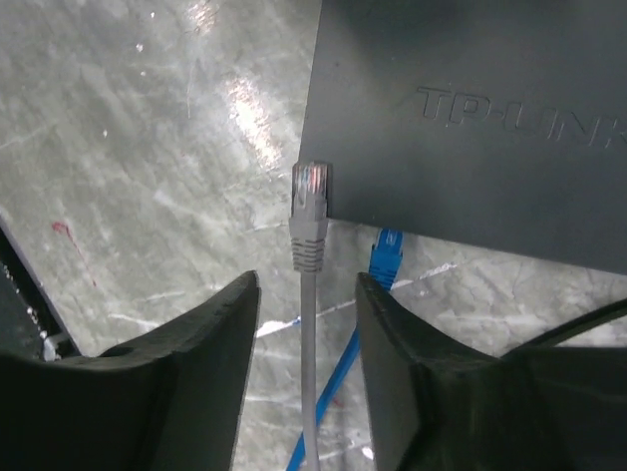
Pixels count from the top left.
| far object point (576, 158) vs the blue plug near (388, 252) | the blue plug near (388, 252) |
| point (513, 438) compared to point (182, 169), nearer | point (513, 438) |
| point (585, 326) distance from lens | 17 cm |
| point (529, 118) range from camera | 14 cm |
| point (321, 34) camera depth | 14 cm |
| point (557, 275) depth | 17 cm |
